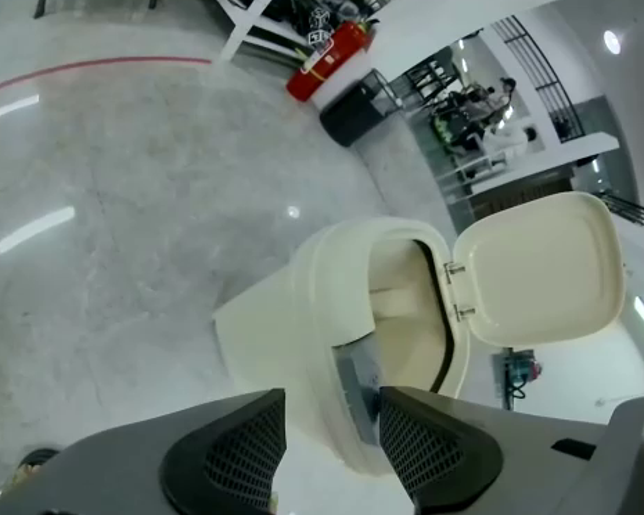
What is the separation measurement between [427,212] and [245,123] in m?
0.883

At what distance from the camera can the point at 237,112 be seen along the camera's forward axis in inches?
23.83

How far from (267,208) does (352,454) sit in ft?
1.889

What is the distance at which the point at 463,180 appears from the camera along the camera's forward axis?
7.701ft

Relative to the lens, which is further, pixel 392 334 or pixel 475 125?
pixel 475 125

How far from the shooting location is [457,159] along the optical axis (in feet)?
7.112

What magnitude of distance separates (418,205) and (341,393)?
1.088 metres

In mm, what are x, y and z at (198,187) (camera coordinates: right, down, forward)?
(-291, -173, 457)

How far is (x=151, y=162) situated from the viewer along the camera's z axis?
39.1 centimetres

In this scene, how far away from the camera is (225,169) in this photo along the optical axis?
1.707 feet

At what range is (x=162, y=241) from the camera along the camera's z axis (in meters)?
0.372

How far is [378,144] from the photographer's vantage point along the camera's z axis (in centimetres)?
101.3

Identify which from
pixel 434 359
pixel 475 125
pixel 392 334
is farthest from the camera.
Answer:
pixel 475 125

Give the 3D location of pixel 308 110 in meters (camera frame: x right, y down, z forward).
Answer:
(-0.066, -0.689, 0.892)

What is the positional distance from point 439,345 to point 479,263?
134 mm

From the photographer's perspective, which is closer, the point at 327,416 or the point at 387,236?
the point at 327,416

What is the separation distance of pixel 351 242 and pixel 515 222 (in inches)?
9.88

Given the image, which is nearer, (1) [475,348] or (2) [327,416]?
(2) [327,416]

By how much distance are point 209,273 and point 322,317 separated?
39.5 cm

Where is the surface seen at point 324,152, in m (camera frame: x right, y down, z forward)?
(0.010, -0.448, 0.866)

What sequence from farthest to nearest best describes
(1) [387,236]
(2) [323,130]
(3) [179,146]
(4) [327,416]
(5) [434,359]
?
(2) [323,130] → (3) [179,146] → (5) [434,359] → (1) [387,236] → (4) [327,416]

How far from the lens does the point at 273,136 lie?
68.5cm

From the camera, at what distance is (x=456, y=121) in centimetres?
180.1
